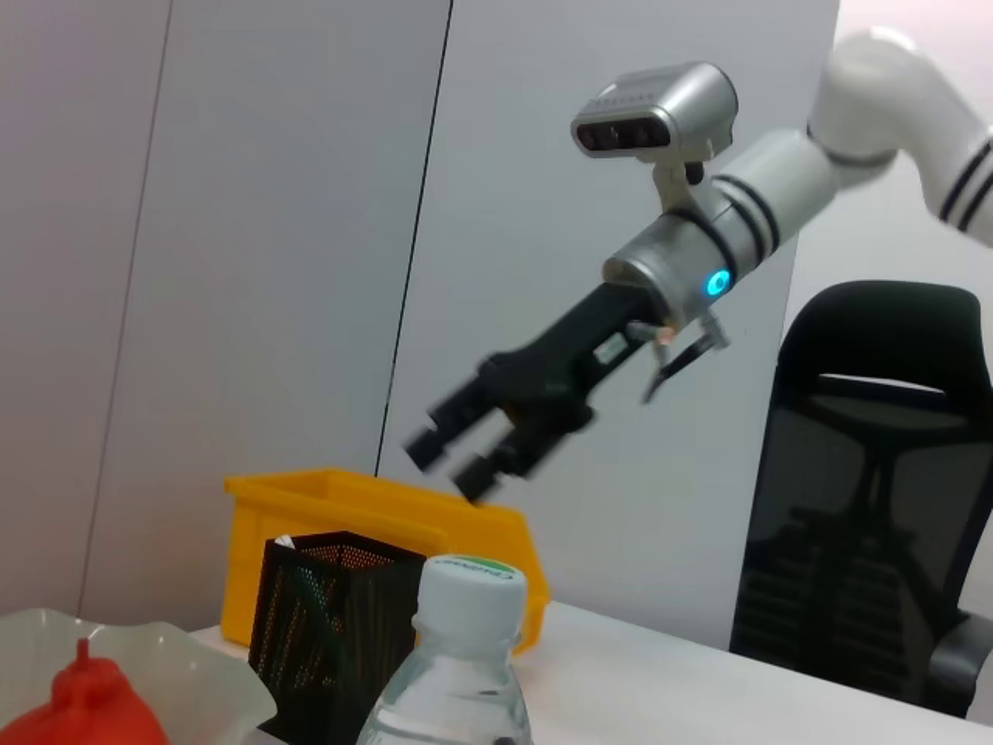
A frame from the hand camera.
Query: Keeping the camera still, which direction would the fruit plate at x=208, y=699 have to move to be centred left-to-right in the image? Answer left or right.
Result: right
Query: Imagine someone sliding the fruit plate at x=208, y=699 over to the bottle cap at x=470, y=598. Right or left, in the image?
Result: right
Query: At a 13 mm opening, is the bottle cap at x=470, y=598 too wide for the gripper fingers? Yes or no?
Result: yes
